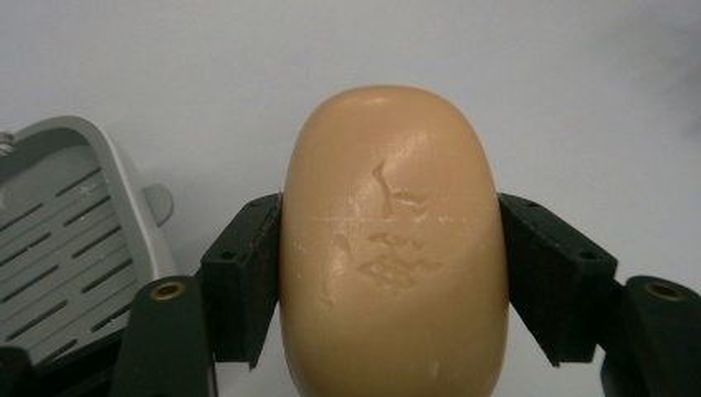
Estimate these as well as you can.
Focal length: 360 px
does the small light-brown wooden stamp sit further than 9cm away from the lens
I can't see the small light-brown wooden stamp here.
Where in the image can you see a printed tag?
I don't see any printed tag in this image.
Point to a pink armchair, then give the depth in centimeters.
This photo doesn't show any pink armchair.
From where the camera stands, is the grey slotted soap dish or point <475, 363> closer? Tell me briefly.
Point <475, 363> is closer.
